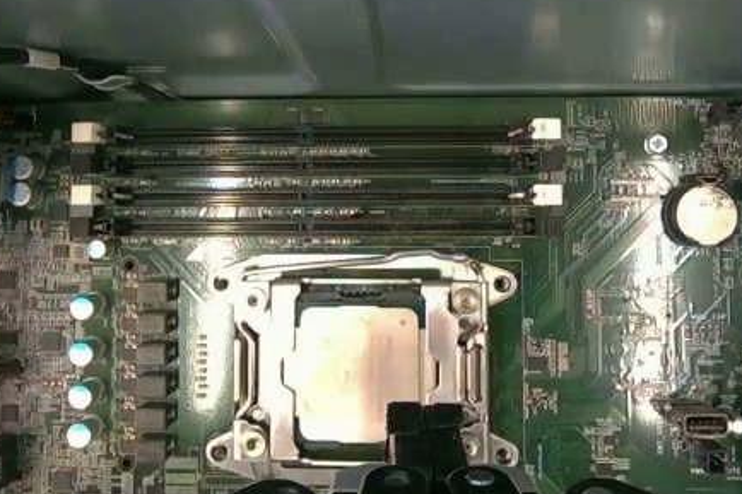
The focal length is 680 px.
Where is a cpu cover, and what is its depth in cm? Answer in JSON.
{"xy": [358, 368], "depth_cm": 21.7}
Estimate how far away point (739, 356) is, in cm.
22.1
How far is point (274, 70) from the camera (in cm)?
20.4
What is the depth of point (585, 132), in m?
0.228
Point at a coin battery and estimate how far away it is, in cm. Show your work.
Pixel: (701, 212)
Edge pixels: (660, 211), (739, 211)
Size in pixels = 739 - 660 = 79 px
Real size ≈ 2.4 cm
Depth = focal length * real size / size in pixels = 680 * 2.4 / 79 = 20.7 cm
